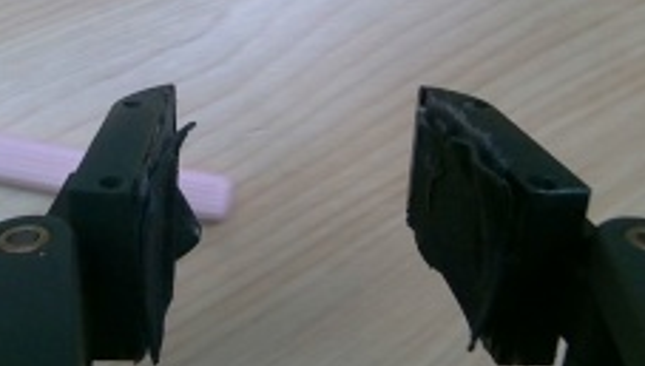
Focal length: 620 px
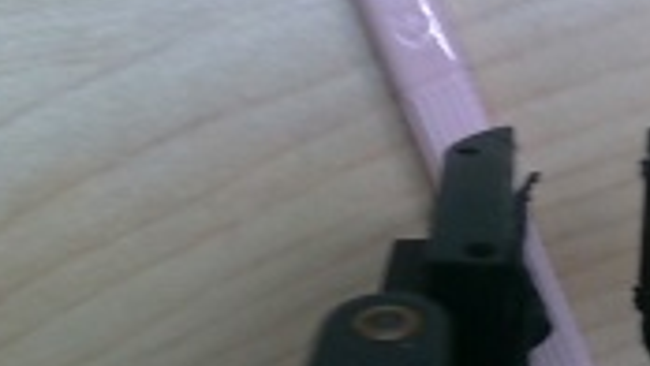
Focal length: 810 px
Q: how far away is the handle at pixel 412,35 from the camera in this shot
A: about 134mm
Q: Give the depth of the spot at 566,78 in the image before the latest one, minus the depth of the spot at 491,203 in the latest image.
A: 126mm
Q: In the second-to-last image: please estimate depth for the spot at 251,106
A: about 175mm
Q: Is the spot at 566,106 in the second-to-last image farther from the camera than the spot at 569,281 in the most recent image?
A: yes
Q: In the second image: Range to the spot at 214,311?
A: about 136mm
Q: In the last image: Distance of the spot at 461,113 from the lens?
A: about 132mm
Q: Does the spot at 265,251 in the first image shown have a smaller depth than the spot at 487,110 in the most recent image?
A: no
